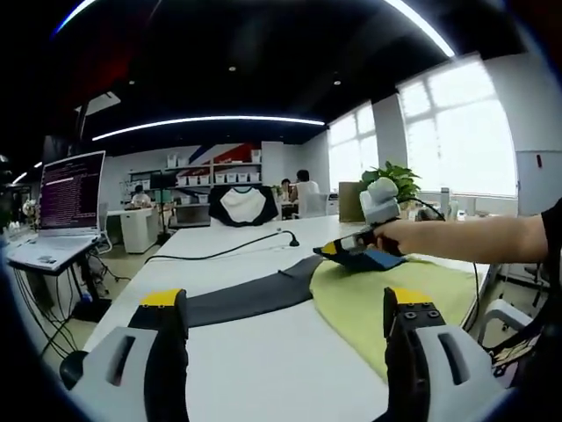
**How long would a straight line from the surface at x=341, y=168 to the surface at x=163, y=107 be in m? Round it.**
4.1 metres

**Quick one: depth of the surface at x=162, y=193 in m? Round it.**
3.1 metres

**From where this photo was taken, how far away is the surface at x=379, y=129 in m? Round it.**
2.7 metres

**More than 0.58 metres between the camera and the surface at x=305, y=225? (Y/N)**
Y

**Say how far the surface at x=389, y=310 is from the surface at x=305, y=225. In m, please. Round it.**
1.0 metres

